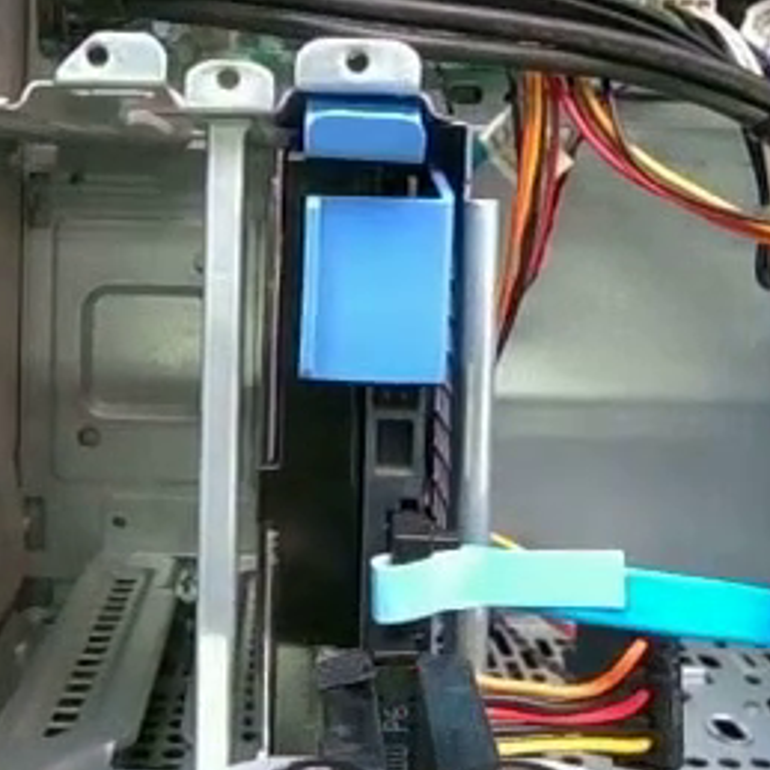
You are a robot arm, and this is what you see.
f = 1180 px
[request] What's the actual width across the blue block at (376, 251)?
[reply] 2.1 centimetres
